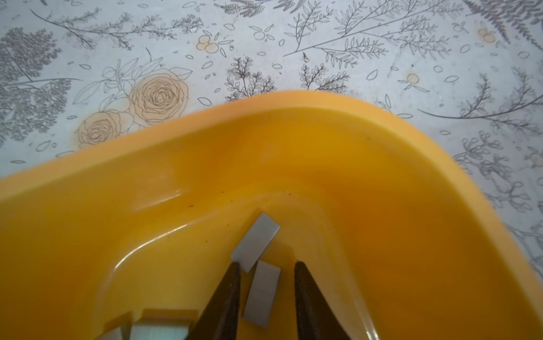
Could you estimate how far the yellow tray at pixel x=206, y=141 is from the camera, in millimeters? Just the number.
56
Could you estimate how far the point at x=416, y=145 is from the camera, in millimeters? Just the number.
51
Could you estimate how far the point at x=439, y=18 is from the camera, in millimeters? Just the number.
154
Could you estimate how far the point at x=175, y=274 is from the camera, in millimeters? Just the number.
96
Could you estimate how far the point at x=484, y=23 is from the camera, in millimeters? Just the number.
154
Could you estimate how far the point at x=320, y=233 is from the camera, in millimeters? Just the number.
102
